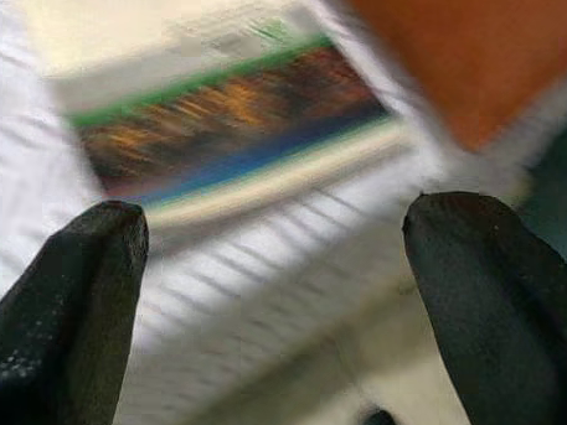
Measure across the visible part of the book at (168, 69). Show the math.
True size ≈ 19.5 cm
Edges: (62, 109), (313, 15)
Size in the image = √((313 - 62)² + (109 - 15)²) = 268 px
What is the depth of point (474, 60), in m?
0.30
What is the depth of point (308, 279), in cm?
33.6
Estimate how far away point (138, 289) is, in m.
0.10
